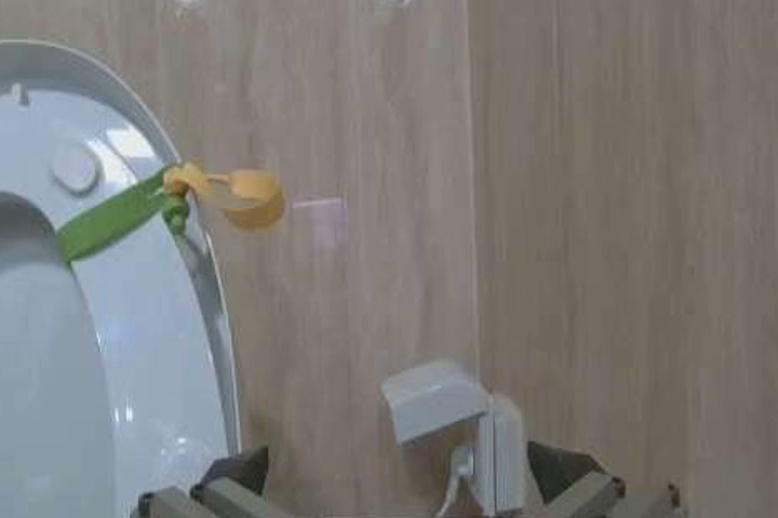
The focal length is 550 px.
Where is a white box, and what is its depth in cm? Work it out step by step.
Location: (452, 408)
Endpoints: (390, 413), (477, 381)
Span in the image = √((477 − 390)² + (413 − 381)²) = 93 px
Actual span ≈ 11.3 cm
Distance from the camera = focal length × actual span ÷ span in the image = 550 × 11.3 ÷ 93 = 66.8 cm
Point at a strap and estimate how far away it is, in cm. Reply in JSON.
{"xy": [120, 217], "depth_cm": 42.6}
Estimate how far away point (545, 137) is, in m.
0.57
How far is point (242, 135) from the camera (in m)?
0.73
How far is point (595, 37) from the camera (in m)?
0.48
